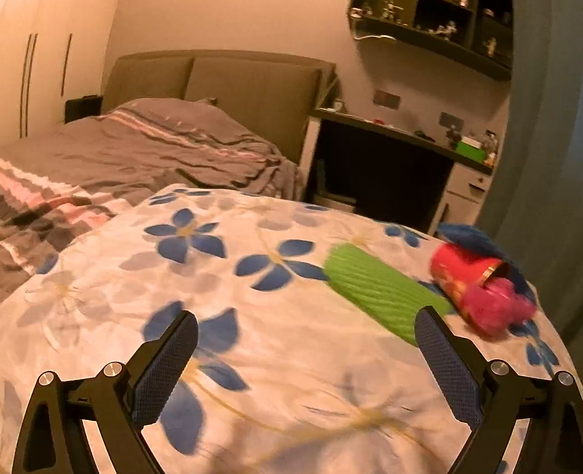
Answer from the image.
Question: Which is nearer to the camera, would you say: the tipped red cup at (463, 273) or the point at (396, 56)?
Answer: The tipped red cup at (463, 273).

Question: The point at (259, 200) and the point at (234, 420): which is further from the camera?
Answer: The point at (259, 200).

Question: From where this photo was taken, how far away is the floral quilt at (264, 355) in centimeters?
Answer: 17.8cm.

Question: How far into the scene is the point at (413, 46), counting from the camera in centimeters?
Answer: 131.0cm.

